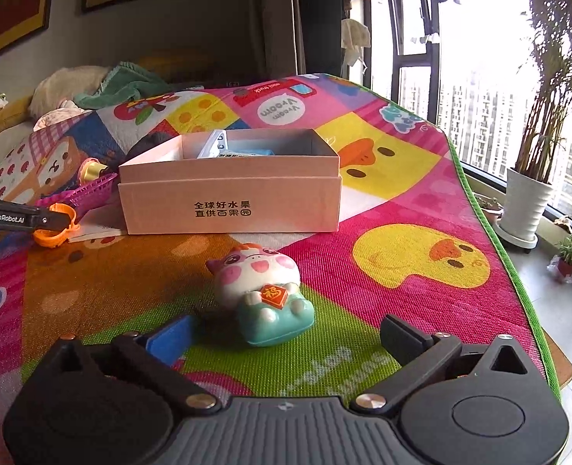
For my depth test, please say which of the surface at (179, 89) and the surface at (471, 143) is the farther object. surface at (471, 143)
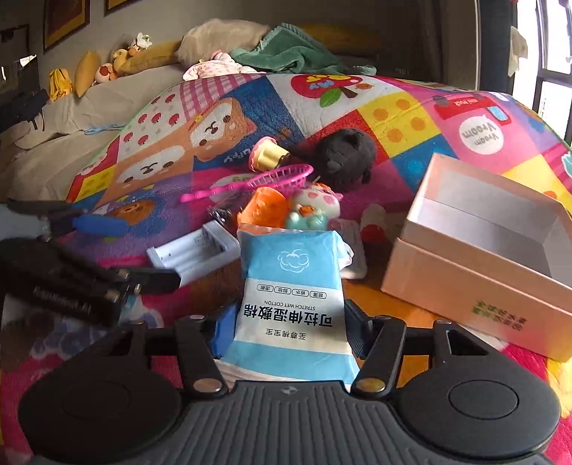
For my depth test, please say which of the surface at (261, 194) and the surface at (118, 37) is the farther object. surface at (118, 37)
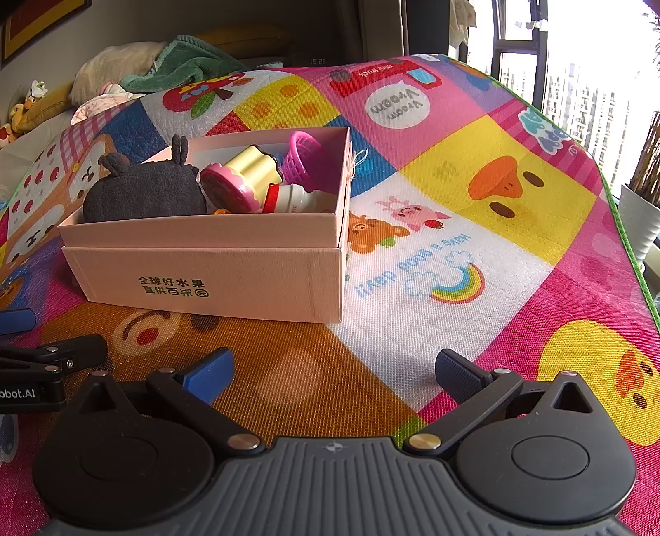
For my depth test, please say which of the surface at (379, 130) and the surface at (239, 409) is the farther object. surface at (379, 130)
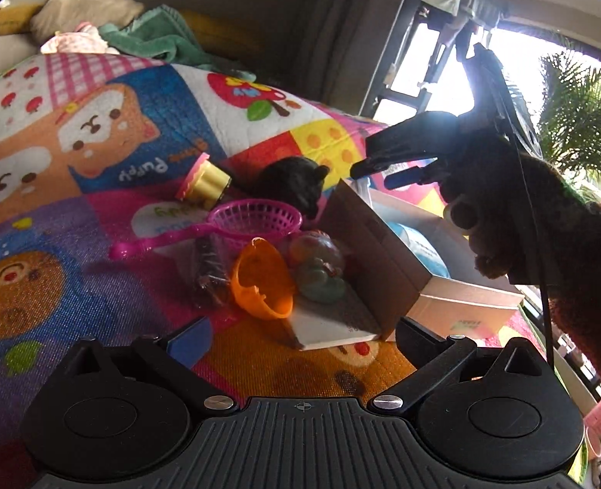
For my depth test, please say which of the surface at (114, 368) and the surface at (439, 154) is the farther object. surface at (439, 154)
